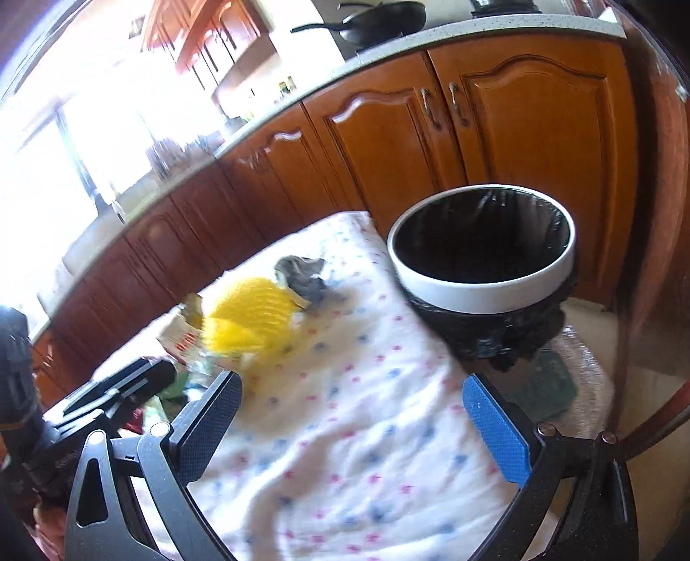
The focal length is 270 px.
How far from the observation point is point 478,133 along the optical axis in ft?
1.569

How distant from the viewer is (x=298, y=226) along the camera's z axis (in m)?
1.285

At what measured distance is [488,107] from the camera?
0.412 metres

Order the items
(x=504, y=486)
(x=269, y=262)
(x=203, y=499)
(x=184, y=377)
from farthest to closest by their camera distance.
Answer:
(x=269, y=262), (x=184, y=377), (x=203, y=499), (x=504, y=486)

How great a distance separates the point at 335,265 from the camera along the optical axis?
0.341 meters

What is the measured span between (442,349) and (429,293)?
0.048 m

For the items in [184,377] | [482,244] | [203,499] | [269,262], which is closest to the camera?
[203,499]

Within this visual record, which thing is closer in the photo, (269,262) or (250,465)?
(250,465)

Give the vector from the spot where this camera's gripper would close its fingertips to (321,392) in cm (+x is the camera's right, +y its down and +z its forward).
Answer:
(-2.4, 4.3, 7.7)

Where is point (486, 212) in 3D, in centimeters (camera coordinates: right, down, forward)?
(18.3, -11.3, 31.1)

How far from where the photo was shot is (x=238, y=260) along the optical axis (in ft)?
5.087

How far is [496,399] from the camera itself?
0.265 ft

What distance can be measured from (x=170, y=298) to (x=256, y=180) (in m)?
0.840

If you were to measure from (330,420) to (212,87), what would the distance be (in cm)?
200.2

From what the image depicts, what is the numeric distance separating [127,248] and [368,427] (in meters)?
1.580

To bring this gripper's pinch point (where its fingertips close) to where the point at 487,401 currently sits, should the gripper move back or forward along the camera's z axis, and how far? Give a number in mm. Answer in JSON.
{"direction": "back", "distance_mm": 47}

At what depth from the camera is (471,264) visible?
13.58 inches

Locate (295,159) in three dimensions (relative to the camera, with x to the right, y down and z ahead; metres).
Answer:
(-0.212, -0.535, 0.928)

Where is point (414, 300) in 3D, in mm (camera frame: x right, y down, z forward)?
(60, 5, 242)

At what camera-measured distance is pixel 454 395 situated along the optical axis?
0.162 meters

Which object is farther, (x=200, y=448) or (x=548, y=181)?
(x=548, y=181)

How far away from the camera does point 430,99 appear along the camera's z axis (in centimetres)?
47.4

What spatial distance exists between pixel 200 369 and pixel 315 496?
0.508 ft

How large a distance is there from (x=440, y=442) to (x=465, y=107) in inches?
24.84

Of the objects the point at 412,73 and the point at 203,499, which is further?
the point at 412,73

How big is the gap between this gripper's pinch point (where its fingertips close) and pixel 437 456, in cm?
8.1

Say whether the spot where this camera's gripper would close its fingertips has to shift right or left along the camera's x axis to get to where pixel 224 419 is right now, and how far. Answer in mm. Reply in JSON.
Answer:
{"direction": "left", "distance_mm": 51}
